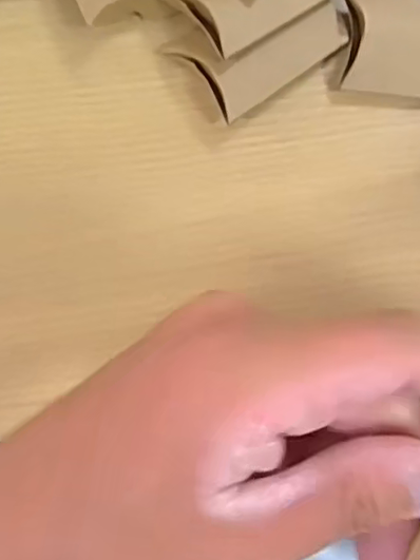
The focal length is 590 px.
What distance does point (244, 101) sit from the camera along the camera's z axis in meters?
0.29

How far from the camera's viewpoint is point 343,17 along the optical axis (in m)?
0.30

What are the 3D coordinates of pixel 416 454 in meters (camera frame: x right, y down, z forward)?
(0.048, 0.040, 0.147)

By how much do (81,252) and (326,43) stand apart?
16.5 cm

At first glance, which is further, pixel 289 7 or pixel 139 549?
pixel 289 7

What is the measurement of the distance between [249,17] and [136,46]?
0.06 m

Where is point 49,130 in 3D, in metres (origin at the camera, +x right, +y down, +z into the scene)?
(-0.084, -0.078, 0.298)

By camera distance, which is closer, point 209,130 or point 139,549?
point 139,549

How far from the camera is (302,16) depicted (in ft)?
0.97

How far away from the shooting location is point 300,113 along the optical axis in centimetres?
30.4

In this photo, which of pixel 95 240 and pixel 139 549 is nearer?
pixel 139 549

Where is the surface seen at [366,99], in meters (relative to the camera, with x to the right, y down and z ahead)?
(0.081, -0.094, 0.304)

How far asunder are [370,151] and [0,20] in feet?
0.69

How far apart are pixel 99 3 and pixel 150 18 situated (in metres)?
0.03

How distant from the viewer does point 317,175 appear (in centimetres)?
29.6

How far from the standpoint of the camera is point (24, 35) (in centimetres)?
30.6

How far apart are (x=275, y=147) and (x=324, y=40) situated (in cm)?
6.2

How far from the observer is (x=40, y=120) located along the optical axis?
0.30m

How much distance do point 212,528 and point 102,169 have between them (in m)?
0.20

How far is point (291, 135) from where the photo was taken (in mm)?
301

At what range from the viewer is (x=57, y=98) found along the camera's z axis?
0.30m
